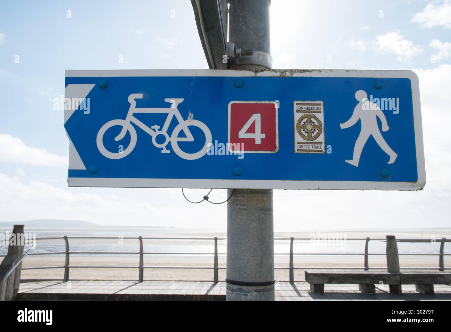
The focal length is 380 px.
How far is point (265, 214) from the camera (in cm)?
61.5
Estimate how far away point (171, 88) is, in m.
0.620
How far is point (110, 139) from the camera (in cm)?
60.4
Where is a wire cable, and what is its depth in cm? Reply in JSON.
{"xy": [207, 198], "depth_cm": 66.0}
